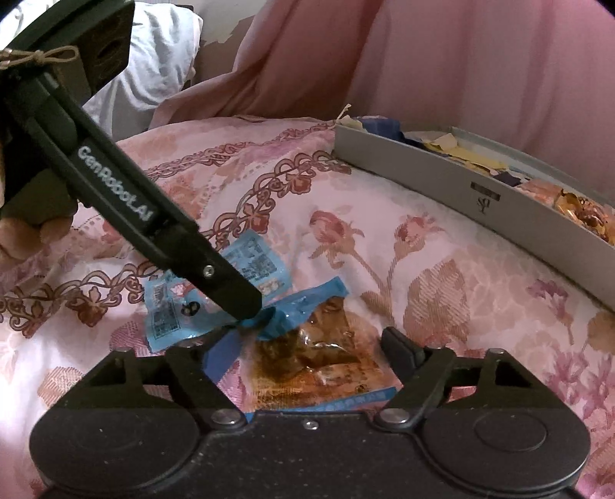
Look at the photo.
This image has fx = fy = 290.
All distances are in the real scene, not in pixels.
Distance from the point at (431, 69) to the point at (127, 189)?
0.534 m.
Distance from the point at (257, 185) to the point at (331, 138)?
0.113 m.
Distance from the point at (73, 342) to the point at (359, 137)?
0.274 m.
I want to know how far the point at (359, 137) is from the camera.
0.244 m.
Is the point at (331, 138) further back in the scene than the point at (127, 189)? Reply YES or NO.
YES.
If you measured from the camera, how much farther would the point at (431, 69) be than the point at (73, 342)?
0.275 m.
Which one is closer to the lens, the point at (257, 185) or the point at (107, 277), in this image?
The point at (107, 277).
